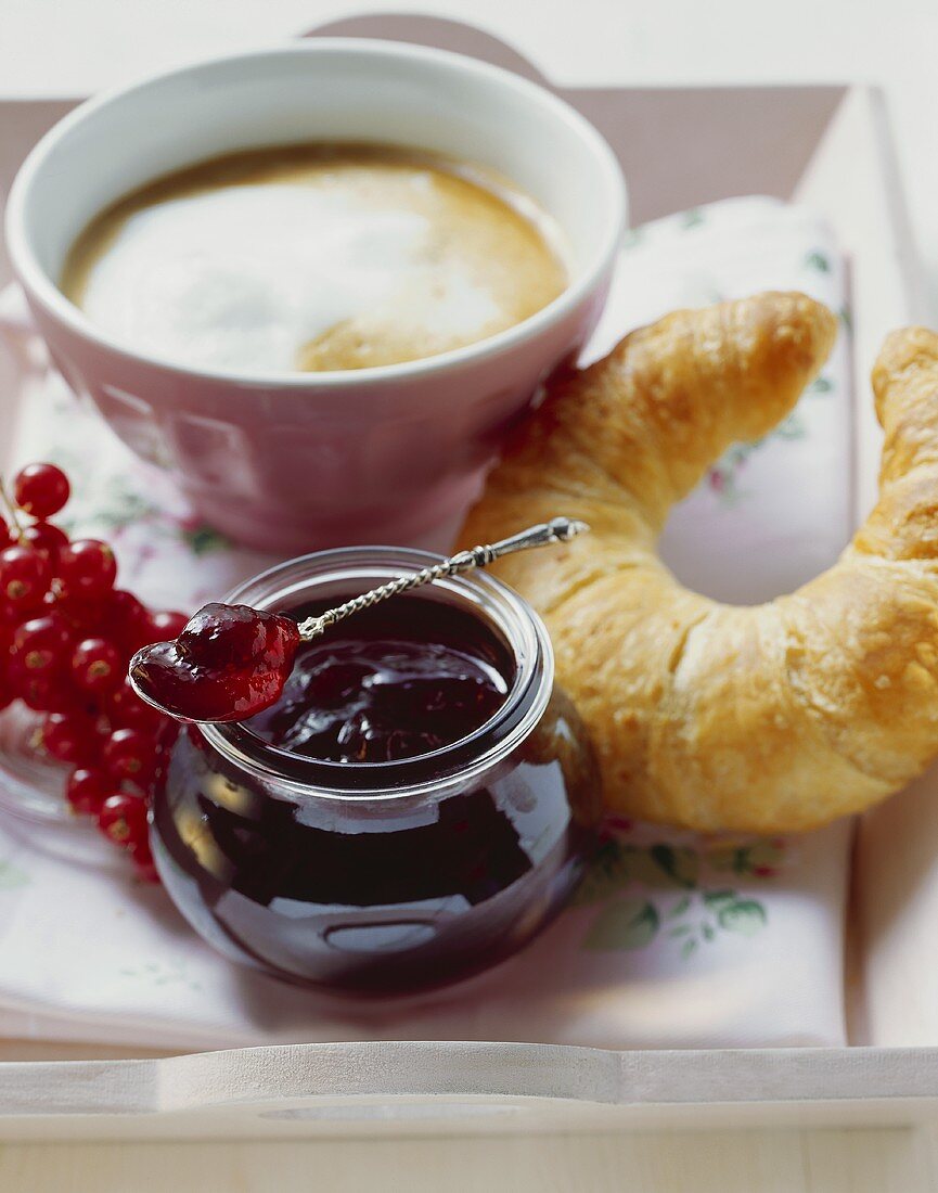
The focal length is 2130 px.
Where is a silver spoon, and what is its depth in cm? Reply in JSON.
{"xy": [354, 607], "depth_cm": 37.2}
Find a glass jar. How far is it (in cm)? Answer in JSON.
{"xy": [384, 823], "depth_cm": 36.5}
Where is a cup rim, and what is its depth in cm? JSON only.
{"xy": [345, 376], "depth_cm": 41.4}
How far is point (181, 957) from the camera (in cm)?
40.4
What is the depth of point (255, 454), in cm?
43.5
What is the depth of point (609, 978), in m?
0.402
